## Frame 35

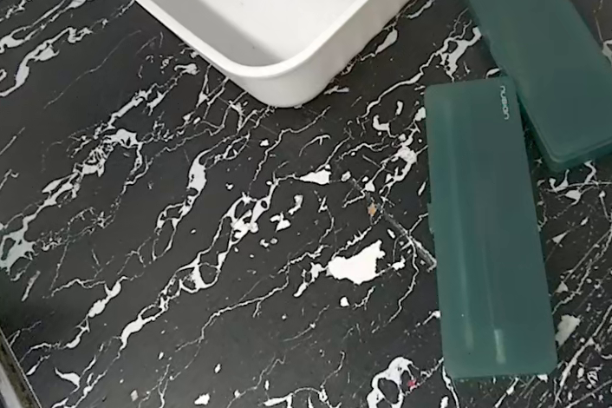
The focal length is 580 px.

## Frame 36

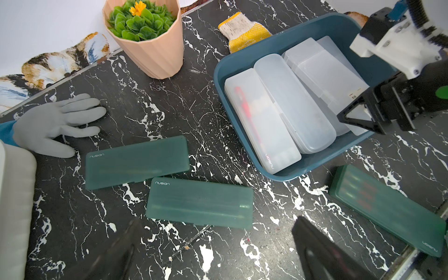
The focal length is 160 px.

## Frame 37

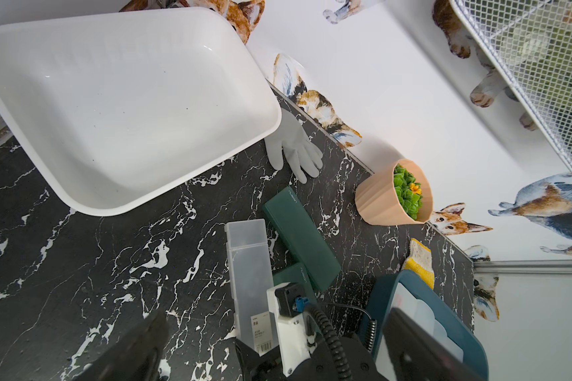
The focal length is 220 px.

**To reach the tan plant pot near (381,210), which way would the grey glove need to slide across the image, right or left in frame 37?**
right

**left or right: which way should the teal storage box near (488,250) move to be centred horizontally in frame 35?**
left

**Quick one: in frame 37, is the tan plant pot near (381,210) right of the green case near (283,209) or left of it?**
right

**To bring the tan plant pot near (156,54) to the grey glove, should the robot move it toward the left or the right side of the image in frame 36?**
left

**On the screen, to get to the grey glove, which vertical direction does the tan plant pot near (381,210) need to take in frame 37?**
up

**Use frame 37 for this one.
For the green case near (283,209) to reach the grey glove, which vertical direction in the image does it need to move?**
up

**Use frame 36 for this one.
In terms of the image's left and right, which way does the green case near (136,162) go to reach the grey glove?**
left

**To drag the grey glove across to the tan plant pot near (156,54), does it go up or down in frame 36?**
up

